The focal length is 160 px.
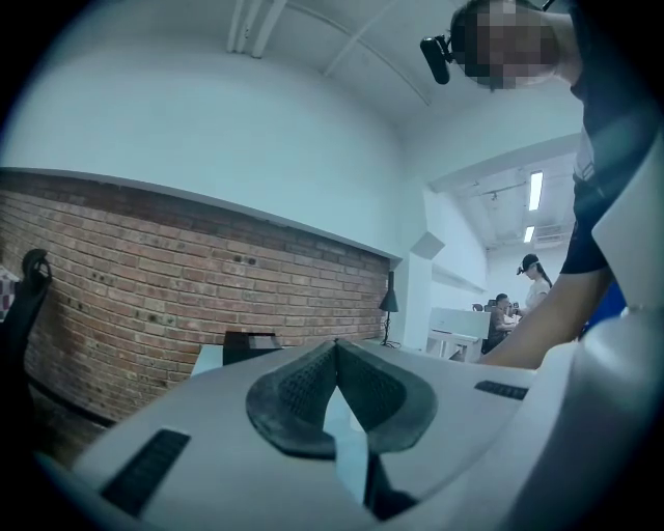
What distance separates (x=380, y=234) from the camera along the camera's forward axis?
1103mm

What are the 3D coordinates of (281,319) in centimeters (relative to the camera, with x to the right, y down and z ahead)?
(-28.9, 31.9, 80.5)

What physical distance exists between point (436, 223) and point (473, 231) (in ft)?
9.711

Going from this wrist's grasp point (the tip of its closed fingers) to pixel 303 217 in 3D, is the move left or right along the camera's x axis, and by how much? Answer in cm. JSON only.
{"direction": "left", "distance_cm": 16.9}

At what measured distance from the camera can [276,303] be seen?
80.1 centimetres

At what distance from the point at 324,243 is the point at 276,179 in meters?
0.470

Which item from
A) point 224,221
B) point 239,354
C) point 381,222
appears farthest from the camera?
point 381,222

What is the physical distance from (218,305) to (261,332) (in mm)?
260

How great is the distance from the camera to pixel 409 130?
1413mm

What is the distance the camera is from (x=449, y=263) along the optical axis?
1803 mm

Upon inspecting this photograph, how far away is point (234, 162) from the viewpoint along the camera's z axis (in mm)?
604

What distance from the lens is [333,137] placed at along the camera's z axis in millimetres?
946

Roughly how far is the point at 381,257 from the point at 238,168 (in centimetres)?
116.7

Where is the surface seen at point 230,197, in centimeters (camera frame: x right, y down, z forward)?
(-46.4, -29.0, 59.7)

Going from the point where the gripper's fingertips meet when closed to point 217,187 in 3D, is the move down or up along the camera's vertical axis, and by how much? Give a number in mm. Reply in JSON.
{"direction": "up", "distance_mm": 389}

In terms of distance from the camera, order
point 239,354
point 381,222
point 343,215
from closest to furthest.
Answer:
point 239,354 → point 343,215 → point 381,222

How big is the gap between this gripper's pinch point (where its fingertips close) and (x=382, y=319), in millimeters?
1266

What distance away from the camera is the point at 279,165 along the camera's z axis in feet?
2.392

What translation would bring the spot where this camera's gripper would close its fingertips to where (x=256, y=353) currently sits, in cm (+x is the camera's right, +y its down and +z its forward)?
(-31.6, 30.9, 42.1)

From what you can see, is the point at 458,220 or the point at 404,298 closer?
the point at 404,298

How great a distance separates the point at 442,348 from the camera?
60.19 inches

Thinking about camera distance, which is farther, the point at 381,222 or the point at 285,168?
the point at 381,222

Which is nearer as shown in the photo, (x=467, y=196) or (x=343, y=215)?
(x=343, y=215)

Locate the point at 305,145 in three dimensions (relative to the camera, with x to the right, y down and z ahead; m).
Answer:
(-0.177, -0.715, 0.820)

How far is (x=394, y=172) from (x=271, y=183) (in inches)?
46.10

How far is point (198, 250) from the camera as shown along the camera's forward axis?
0.611 m

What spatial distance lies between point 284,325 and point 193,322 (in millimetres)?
467
